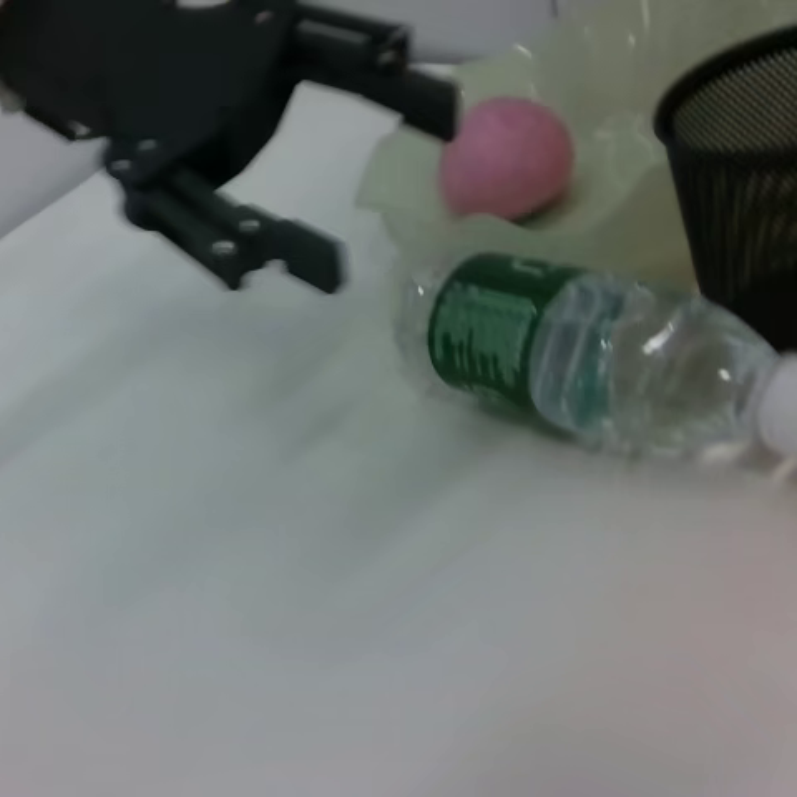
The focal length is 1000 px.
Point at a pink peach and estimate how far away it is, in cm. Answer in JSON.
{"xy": [507, 153], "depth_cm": 47.1}
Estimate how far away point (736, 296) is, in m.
0.34
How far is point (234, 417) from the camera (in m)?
0.50
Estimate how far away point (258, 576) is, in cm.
40.5
